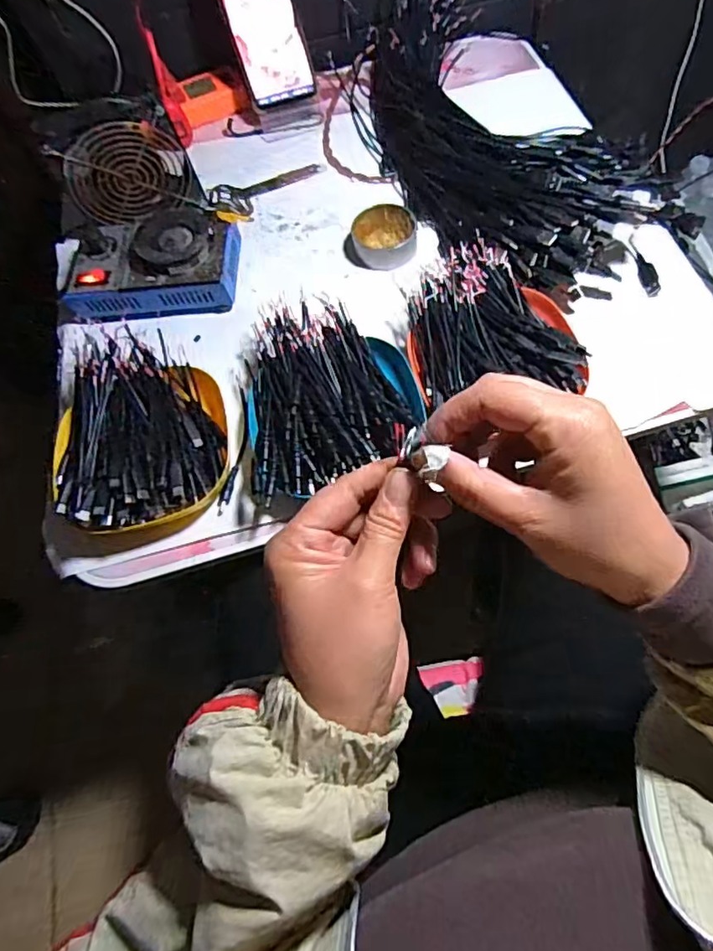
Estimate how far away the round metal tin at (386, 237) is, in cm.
58.3
